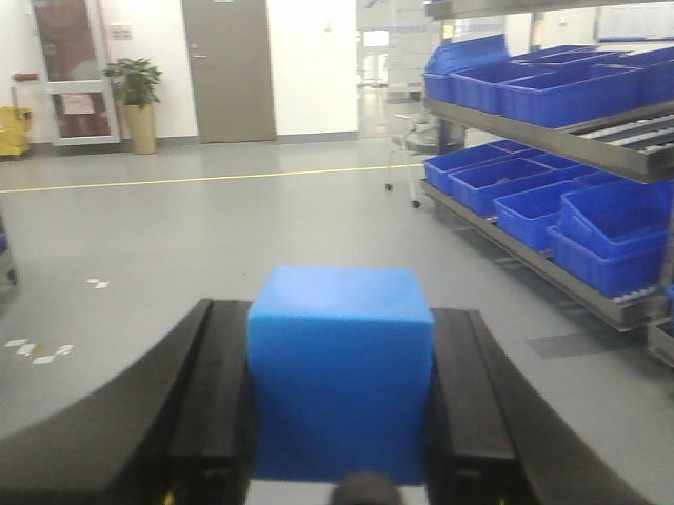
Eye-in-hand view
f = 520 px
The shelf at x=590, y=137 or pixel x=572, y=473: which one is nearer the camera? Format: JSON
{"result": "pixel x=572, y=473"}
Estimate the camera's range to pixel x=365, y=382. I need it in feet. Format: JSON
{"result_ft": 0.3}
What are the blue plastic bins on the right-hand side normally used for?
Storing and carrying items
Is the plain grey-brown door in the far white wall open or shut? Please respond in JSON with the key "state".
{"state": "shut"}
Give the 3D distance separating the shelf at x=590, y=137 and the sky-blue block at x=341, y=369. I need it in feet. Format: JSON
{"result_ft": 6.9}
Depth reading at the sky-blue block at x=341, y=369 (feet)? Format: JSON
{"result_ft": 0.3}
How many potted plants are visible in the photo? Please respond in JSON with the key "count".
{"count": 1}
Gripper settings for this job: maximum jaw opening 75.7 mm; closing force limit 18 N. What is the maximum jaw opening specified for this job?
The maximum jaw opening is 75.7 mm.
